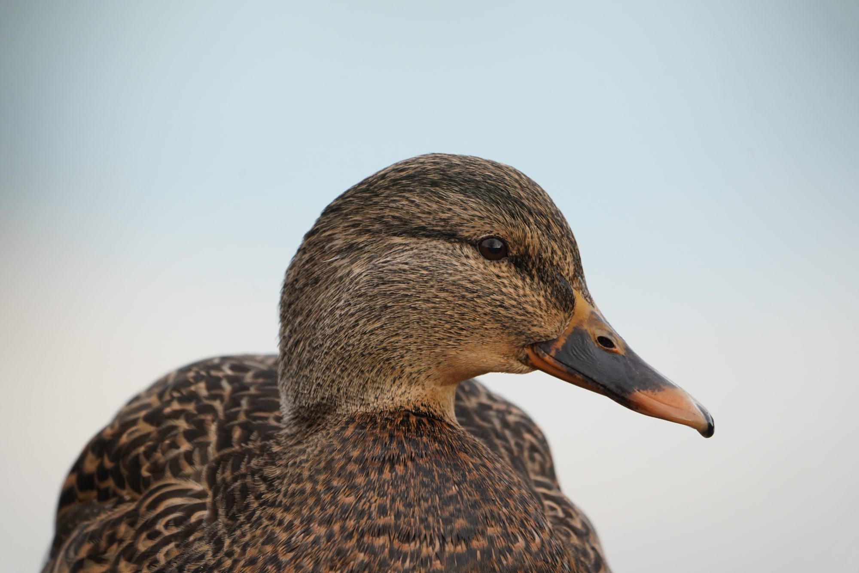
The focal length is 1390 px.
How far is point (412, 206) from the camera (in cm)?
35.0
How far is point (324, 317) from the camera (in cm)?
35.7
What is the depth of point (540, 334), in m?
0.354
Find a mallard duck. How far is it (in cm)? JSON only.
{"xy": [374, 402], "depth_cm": 36.2}
